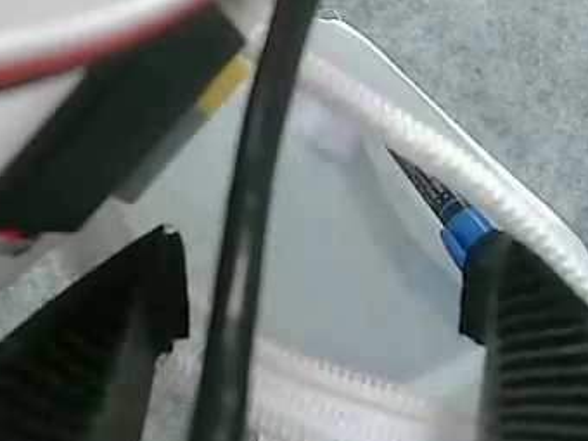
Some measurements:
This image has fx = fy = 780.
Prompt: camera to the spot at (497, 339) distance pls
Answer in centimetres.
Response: 10.4 cm

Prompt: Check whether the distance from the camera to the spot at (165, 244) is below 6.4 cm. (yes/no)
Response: no

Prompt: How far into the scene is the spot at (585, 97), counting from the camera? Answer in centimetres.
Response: 30.8 cm

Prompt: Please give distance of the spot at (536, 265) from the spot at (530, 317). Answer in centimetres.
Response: 1.3 cm

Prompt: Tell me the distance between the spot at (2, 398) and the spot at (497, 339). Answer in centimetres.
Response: 6.2 cm

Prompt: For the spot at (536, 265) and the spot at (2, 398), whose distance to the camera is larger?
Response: the spot at (536, 265)

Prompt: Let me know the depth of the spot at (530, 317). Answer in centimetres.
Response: 10.8 cm

